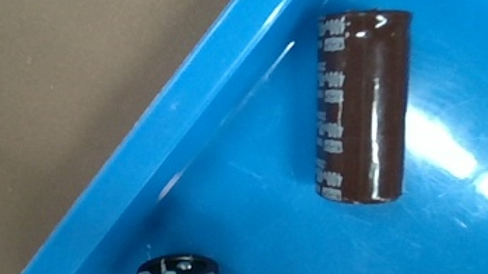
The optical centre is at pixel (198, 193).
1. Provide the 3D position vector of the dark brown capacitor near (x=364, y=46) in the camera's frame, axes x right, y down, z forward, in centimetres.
(5.1, -4.5, 16.7)
